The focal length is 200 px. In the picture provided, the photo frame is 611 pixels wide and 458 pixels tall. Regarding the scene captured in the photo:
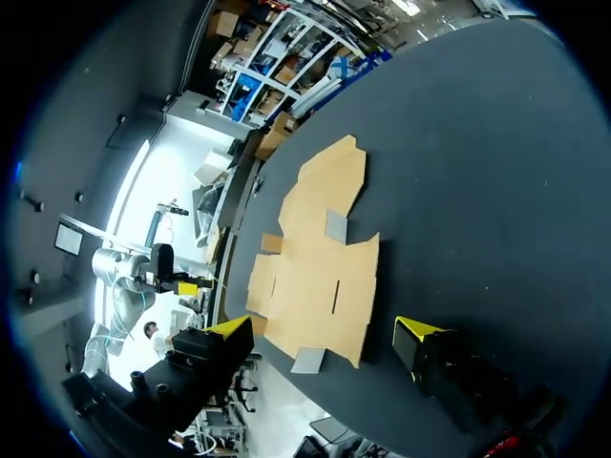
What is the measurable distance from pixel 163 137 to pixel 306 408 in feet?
14.69

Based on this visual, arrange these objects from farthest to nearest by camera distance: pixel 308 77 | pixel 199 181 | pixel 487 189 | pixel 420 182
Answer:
pixel 199 181
pixel 308 77
pixel 420 182
pixel 487 189

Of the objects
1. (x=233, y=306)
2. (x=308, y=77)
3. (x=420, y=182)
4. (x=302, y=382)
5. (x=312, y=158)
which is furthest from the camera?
(x=308, y=77)

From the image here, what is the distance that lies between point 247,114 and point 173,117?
58.72 inches

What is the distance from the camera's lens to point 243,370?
7.339ft

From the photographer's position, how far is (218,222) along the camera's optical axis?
1.82 meters

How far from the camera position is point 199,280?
409 millimetres

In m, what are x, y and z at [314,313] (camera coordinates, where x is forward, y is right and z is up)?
(0.278, -0.009, -0.099)

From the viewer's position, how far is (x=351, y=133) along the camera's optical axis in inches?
13.51

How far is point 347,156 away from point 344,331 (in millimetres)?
281

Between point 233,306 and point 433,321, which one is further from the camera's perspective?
point 233,306

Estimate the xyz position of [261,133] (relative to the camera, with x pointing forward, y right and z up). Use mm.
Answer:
(2126, -732, 1376)

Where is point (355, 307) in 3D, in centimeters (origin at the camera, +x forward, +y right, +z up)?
(22.2, 4.0, -7.3)

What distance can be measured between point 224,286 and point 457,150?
1.53 m

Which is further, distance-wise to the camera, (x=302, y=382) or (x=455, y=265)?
(x=302, y=382)

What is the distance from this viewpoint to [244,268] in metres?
0.62

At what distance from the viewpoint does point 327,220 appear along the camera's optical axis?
24.5cm

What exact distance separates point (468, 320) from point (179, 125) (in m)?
4.35

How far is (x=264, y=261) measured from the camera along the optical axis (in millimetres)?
454

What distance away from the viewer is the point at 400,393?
141 millimetres

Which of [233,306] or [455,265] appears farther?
[233,306]

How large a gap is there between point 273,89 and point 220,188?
1809 millimetres

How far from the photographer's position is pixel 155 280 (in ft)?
1.04
